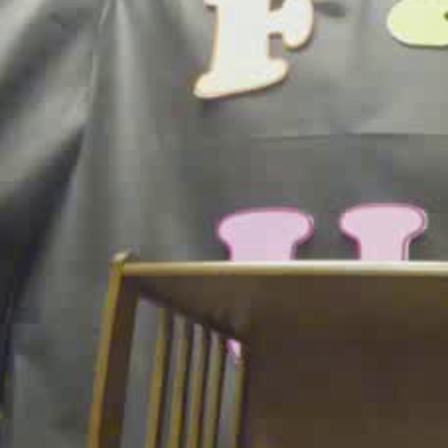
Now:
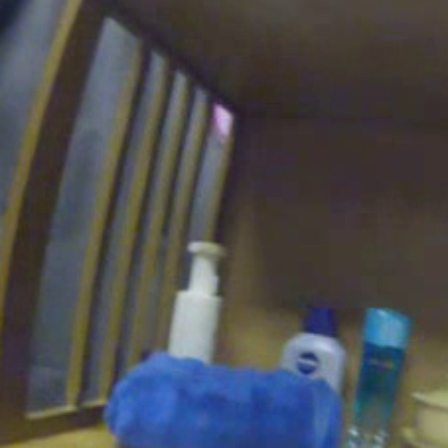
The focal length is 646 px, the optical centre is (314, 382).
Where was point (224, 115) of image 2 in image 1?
[234, 347]
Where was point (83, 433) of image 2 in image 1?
out of view
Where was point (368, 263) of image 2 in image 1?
out of view
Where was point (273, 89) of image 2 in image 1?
[272, 327]
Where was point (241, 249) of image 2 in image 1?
out of view
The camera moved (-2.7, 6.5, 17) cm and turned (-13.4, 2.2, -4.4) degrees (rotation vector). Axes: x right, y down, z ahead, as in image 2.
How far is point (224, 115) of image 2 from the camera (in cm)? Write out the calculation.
Same point in image 1: (234, 347)
Lens distortion: too large to triangulate
Depth by eye ≈ 64.7 cm
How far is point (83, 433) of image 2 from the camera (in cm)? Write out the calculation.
Same point in image 1: out of view, so can't triangulate
Depth by eye ≈ 46.5 cm
